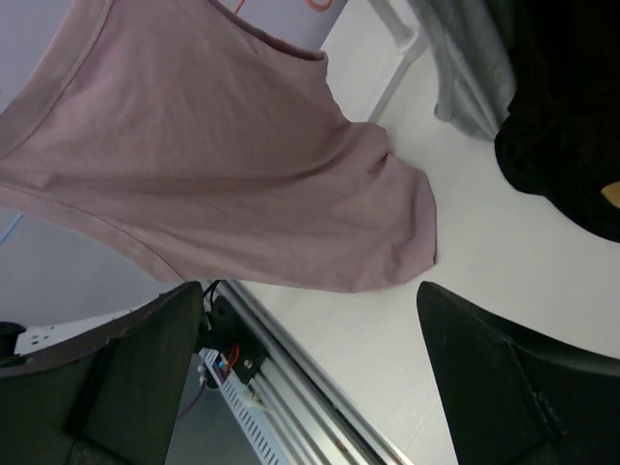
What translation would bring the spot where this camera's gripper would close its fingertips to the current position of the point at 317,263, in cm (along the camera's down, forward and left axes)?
(1.4, 31.3, -0.6)

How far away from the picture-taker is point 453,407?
0.111m

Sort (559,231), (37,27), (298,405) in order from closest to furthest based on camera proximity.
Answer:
(559,231)
(298,405)
(37,27)

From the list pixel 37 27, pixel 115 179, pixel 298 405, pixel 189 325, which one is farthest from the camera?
pixel 37 27

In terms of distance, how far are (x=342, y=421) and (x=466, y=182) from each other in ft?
1.141

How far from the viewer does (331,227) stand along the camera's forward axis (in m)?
0.476

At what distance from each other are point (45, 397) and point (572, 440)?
88 millimetres

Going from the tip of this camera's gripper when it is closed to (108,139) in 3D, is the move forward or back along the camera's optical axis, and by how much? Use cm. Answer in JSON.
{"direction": "forward", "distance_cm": 16.9}

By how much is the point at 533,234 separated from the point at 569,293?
72 millimetres

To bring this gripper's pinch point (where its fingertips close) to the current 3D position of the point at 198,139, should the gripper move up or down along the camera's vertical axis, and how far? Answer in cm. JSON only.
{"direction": "up", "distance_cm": 10.9}

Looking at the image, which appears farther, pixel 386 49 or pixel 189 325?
pixel 386 49

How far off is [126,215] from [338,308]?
320mm

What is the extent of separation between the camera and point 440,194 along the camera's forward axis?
51.0 centimetres

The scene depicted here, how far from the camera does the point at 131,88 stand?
31.2 centimetres

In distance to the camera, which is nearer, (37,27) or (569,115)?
(569,115)

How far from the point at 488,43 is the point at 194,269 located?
370 millimetres

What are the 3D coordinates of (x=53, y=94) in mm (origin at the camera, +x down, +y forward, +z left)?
(-112, 296, 205)

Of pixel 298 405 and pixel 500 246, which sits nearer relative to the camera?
pixel 500 246

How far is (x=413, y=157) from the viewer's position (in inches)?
22.26

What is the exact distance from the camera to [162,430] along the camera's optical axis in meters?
0.107

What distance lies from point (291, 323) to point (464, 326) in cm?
52.8

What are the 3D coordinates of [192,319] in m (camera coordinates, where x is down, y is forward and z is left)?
(0.029, 0.135, 0.043)

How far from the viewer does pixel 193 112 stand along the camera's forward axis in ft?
1.115

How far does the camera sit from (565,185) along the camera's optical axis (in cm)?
37.5

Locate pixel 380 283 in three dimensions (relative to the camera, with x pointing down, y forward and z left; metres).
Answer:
(0.061, 0.496, -0.087)

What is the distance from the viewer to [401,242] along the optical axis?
499 mm

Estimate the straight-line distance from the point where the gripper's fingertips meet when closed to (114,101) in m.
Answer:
0.263
